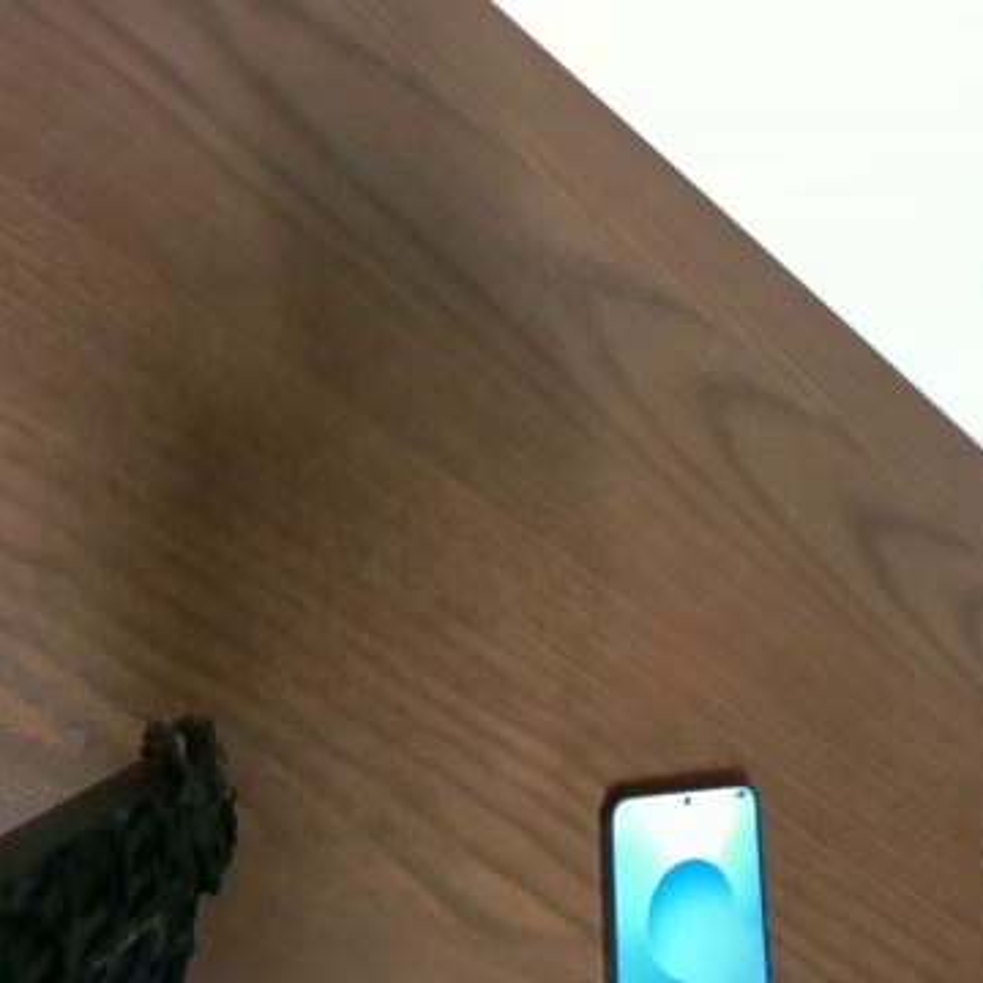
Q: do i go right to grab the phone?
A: yes
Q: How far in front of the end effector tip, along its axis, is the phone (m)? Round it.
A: about 0.18 m
